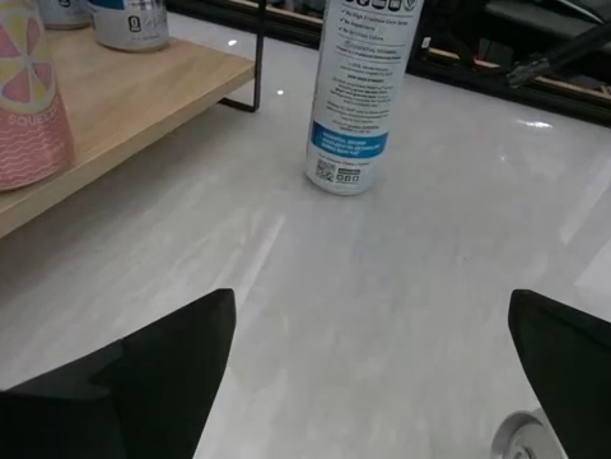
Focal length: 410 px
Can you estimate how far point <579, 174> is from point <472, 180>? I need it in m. Around 0.136 m.
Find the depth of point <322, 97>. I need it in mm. Around 268 mm.
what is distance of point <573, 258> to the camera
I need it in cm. Around 28.7 cm.
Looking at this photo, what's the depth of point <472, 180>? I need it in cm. Around 35.2 cm.
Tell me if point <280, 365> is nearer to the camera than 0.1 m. No.
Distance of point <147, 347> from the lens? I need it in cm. Around 7.3 cm.
